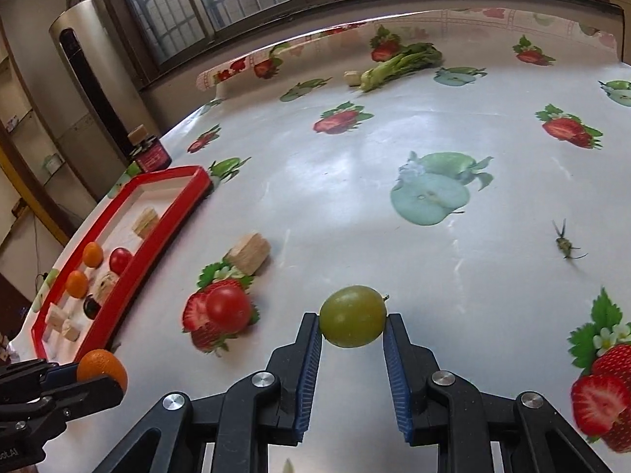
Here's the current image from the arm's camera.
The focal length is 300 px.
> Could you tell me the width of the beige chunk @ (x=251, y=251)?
2.9cm.
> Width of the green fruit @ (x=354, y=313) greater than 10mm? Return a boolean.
True
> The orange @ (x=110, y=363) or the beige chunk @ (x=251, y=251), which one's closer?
The orange.
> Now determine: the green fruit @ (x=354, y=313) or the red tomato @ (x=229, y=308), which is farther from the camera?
The red tomato.
